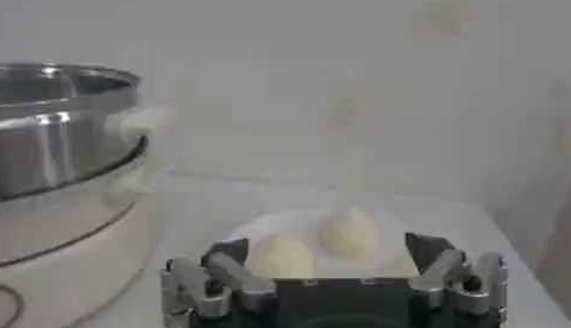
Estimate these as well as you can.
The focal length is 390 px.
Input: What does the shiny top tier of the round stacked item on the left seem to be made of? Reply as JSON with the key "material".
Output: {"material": "metal"}
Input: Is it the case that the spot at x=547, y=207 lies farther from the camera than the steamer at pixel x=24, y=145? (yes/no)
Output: Yes
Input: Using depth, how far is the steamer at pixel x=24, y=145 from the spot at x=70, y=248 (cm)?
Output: About 10.3 centimeters, straight-line.
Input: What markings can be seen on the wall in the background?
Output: The pale wall has a few faint, brownish blotches on it.
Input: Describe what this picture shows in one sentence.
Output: A robot gripper is in front of a plate of pale, rounded buns on a white surface, with a stacked steamer pot on the left.
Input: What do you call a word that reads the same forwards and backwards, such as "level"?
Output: A palindrome
